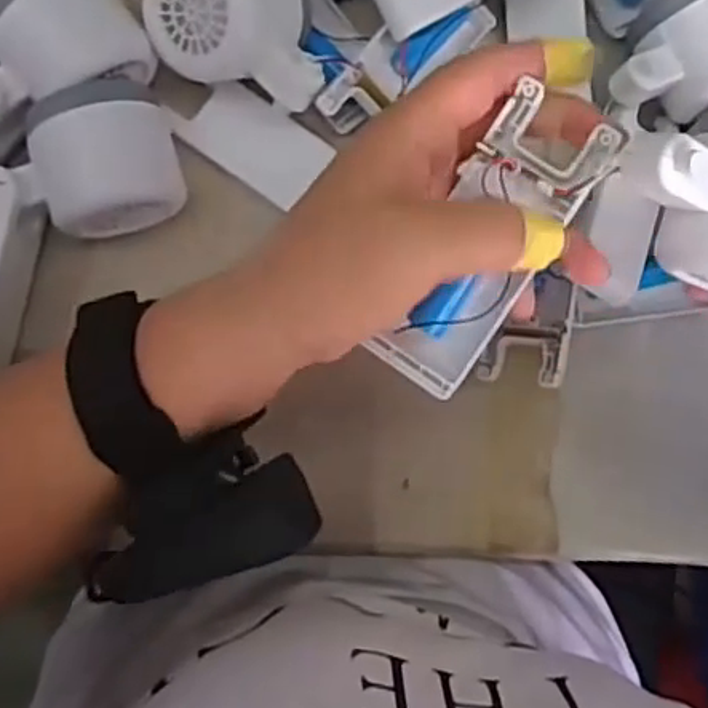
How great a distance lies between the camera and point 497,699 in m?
0.305

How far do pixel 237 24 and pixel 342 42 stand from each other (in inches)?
2.83

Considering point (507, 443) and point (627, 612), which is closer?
point (507, 443)

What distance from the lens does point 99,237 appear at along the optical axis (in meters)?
0.424

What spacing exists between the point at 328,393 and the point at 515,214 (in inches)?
7.48

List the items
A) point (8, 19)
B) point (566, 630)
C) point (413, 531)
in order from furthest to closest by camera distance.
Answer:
point (566, 630)
point (413, 531)
point (8, 19)

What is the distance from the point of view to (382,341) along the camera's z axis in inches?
12.33

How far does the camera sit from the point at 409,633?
0.319m

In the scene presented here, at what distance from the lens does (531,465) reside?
435mm

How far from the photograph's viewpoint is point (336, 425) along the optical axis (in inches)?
17.05

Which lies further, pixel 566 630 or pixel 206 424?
pixel 566 630

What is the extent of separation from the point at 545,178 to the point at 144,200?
0.188 m

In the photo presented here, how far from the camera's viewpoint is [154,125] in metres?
0.403

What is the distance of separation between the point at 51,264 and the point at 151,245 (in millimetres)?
44

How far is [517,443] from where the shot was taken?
435mm

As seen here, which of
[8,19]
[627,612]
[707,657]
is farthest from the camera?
[707,657]

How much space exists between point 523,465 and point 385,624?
141 millimetres

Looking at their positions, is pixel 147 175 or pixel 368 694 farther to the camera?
pixel 147 175

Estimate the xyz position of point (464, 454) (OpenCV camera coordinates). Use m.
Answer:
(0.054, 0.049, 0.439)

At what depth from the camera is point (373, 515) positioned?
43.7 cm

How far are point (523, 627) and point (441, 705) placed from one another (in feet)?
0.582

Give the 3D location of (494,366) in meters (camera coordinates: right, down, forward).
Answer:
(0.066, 0.006, 0.421)

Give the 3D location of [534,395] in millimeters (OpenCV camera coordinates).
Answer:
(87, 20, 430)
